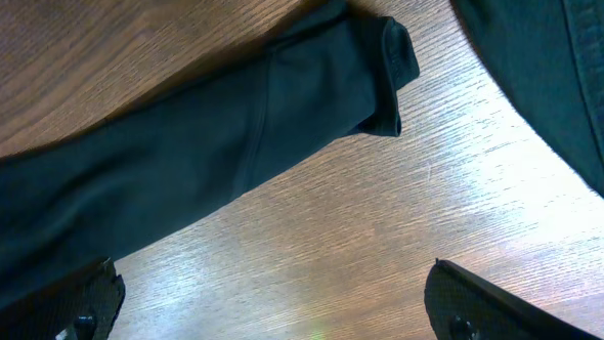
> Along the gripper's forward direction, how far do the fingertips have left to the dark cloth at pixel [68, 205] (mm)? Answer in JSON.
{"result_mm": 133}
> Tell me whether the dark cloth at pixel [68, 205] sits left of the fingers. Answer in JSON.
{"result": true}
